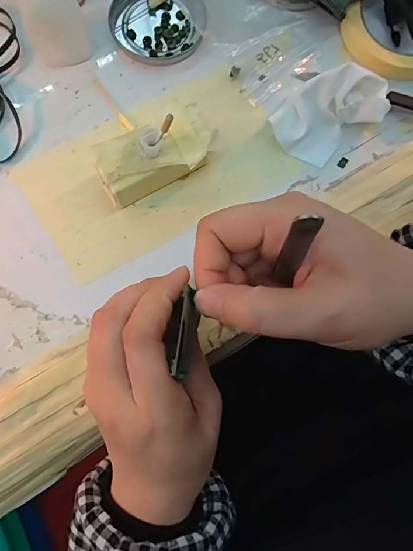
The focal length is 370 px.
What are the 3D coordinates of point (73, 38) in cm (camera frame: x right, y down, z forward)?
(-10.3, -18.3, 27.3)

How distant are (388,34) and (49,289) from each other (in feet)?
1.124

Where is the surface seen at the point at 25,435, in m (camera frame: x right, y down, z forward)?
(-0.120, 0.105, 0.242)

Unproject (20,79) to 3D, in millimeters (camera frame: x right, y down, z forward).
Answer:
(-152, -160, 288)

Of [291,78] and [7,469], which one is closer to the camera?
[7,469]

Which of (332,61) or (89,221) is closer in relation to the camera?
(89,221)

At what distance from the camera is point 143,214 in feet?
0.913

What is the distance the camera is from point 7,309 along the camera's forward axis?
0.259 meters

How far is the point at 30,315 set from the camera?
26.0 centimetres

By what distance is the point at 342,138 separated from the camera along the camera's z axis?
29.7 centimetres

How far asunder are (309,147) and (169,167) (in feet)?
0.379

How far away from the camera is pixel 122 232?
0.275 m

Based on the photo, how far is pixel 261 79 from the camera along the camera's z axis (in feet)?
0.984

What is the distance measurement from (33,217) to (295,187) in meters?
0.200

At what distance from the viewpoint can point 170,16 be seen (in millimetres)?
303

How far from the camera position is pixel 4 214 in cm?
26.9

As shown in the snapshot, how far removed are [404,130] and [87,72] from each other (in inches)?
10.15

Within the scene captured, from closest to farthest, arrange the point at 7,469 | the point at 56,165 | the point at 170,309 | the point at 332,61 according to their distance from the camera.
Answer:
1. the point at 170,309
2. the point at 7,469
3. the point at 56,165
4. the point at 332,61

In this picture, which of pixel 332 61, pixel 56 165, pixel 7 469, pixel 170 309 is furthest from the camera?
pixel 332 61

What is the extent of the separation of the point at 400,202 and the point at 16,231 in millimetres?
289

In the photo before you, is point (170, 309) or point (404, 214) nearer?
point (170, 309)

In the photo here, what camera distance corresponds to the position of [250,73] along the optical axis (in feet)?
0.969

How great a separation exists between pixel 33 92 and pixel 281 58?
20.2 centimetres
